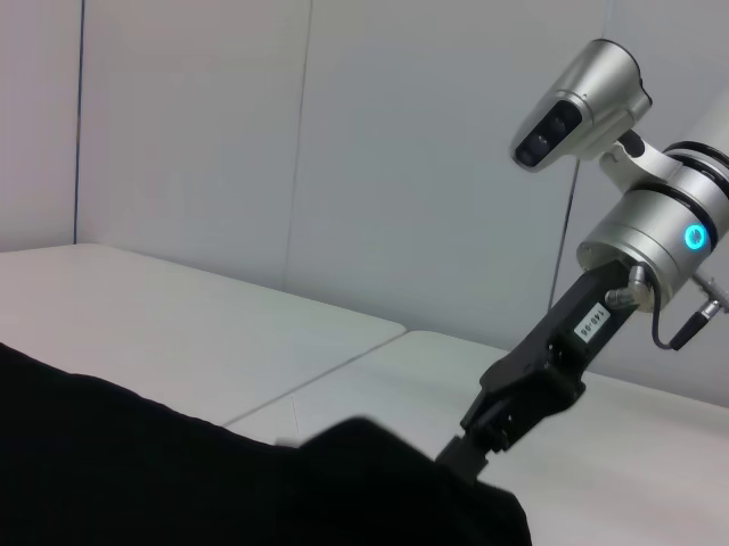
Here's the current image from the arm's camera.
Point 35,269 lies at roughly 0.962 m from the camera.
The front-to-back separation from point 440,90 back to point 70,88 is 0.201 m.
By my estimate, point 581,403 is 0.731 m from the camera.
